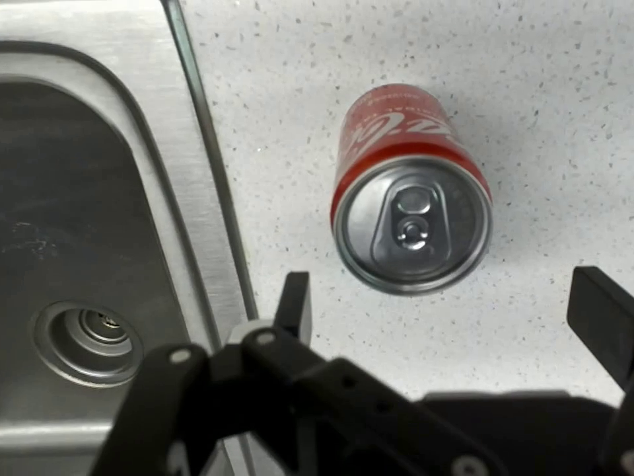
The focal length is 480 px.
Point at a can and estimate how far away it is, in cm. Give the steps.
Pixel: (411, 207)
Endpoints: (335, 189), (489, 189)
Span in the image = 489 − 335 = 154 px
Actual span ≈ 5.1 cm
Distance = focal length × actual span ÷ span in the image = 480 × 5.1 ÷ 154 = 15.9 cm
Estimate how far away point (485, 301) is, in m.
0.325
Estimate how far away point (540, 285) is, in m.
0.317
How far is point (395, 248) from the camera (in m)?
0.168
